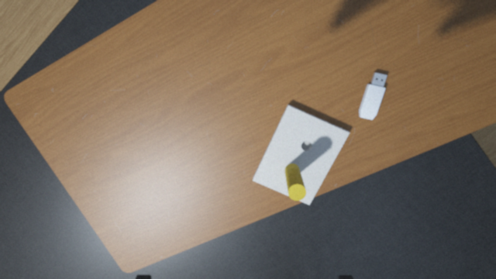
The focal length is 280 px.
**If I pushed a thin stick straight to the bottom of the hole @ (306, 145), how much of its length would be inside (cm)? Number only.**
0.7

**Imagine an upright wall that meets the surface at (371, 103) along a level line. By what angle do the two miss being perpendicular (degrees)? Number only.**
0

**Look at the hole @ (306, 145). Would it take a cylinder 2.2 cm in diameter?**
no

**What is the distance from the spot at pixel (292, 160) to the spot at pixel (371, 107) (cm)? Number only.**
9.6

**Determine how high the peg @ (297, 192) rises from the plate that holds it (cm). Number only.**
5.4

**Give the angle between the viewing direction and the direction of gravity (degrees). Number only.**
15

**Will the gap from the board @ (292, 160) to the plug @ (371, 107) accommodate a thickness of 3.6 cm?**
no

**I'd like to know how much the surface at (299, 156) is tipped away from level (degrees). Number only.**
0

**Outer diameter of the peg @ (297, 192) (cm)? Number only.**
1.6

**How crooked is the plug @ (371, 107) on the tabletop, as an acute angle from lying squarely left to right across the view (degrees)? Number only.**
78

